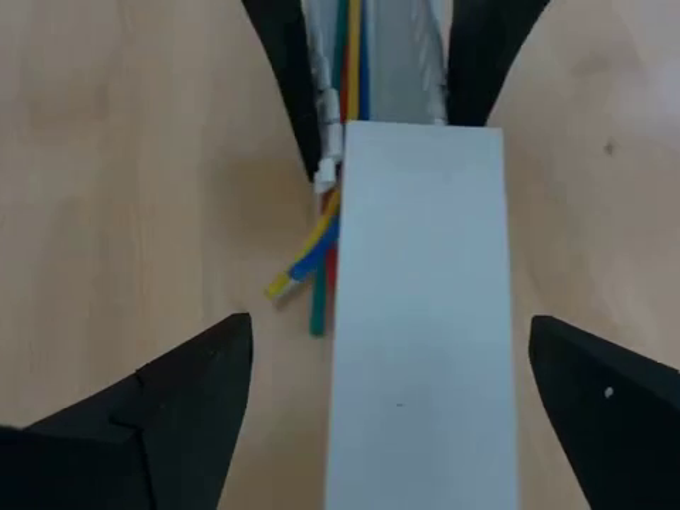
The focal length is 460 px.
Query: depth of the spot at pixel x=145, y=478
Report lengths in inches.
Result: It's 2.4 in away.
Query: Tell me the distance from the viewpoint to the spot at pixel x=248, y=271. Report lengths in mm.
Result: It's roughly 191 mm from the lens.
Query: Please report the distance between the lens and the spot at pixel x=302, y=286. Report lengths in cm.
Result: 18.8 cm from the camera.
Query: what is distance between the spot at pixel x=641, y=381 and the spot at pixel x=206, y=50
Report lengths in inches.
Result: It comes to 9.8 in.
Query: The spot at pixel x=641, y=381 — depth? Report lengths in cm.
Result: It's 7.0 cm away.
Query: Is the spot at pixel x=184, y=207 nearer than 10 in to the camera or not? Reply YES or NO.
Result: YES
